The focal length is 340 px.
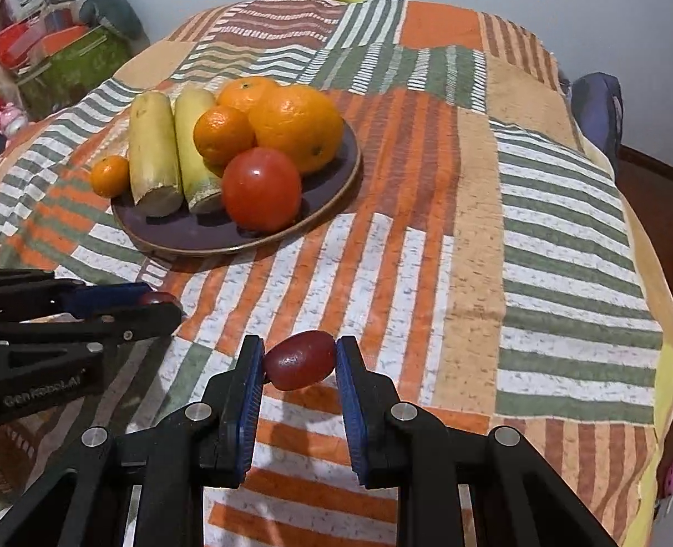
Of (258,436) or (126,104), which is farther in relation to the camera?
(126,104)

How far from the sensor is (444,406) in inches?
5.97

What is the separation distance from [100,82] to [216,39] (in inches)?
47.49

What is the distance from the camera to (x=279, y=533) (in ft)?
0.391

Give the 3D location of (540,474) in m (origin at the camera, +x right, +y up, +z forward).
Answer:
(0.043, -0.041, 0.053)

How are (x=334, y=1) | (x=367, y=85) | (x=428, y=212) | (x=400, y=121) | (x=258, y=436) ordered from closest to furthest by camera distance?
1. (x=258, y=436)
2. (x=428, y=212)
3. (x=400, y=121)
4. (x=367, y=85)
5. (x=334, y=1)

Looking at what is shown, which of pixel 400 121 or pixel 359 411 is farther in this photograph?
pixel 400 121

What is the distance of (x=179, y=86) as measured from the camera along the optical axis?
359mm

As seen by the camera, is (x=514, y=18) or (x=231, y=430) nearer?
(x=231, y=430)

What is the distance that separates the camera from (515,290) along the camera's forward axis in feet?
0.599

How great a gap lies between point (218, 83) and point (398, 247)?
30.3 cm

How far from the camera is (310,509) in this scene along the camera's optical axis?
0.127 m

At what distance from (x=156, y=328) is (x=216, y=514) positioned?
98mm

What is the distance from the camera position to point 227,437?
2.65 inches

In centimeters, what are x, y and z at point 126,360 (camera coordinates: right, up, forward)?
(-11.5, -5.0, 16.1)

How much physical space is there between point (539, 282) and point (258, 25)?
1.691 ft

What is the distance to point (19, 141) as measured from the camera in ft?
0.951

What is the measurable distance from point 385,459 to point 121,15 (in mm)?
1723

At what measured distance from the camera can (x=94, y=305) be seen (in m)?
0.153

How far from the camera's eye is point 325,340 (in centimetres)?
11.7

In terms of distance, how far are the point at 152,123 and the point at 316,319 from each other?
7.09 inches

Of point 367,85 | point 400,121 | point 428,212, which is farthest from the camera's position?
point 367,85

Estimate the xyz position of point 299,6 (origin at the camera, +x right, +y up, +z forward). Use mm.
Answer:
(-47, 448, 448)
